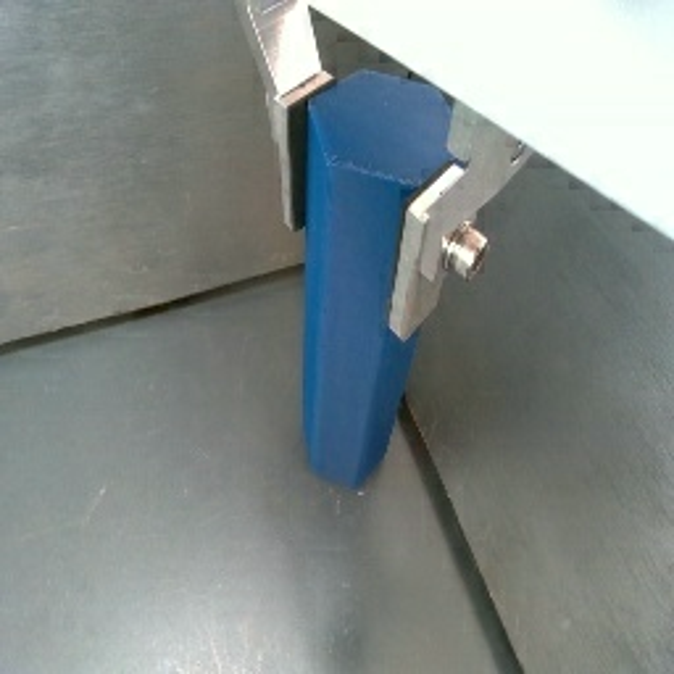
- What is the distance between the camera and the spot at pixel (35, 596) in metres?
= 0.192
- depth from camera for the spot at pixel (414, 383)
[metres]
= 0.240
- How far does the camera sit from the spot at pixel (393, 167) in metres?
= 0.116
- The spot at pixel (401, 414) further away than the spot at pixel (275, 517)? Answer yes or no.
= yes
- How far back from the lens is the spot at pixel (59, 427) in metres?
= 0.233
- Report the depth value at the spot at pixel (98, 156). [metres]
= 0.251
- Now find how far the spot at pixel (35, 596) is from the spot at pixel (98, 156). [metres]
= 0.185
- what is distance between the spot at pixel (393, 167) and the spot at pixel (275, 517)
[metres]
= 0.153
